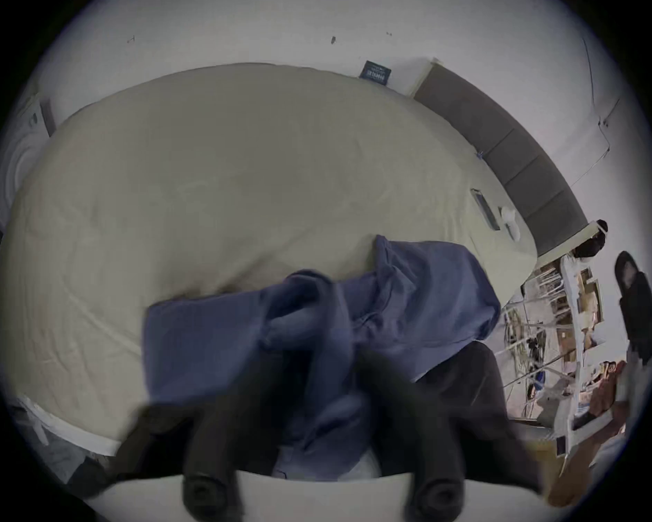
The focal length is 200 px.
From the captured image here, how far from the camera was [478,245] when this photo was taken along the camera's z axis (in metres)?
0.344

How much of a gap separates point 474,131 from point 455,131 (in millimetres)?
97

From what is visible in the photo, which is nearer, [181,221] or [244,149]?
[181,221]

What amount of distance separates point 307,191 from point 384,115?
0.476m

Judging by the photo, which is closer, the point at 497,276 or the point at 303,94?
the point at 497,276

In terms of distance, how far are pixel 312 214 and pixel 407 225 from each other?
0.487ft

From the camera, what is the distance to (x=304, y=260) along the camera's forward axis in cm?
20.4

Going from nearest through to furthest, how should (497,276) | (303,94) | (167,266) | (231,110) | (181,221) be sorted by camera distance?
(167,266) → (181,221) → (231,110) → (497,276) → (303,94)

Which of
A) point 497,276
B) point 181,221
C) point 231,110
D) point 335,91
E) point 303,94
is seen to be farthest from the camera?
point 335,91

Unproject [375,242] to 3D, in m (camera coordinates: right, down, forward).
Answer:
(0.063, -0.023, 0.242)

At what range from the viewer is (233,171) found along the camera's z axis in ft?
0.733

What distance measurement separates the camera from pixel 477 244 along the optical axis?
34.5cm

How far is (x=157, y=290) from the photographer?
0.140 meters

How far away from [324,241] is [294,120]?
10.96 inches

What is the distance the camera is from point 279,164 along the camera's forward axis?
0.252 m

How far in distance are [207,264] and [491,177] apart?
0.936 metres

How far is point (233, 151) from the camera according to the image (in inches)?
9.40

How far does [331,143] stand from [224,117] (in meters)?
0.211

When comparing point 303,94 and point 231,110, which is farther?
point 303,94

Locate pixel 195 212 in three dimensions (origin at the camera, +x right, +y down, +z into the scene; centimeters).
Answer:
(-14.5, -5.4, 18.4)

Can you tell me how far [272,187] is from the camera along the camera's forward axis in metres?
0.231

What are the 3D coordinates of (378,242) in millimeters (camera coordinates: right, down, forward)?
(65, -22, 234)

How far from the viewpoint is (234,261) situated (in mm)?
178
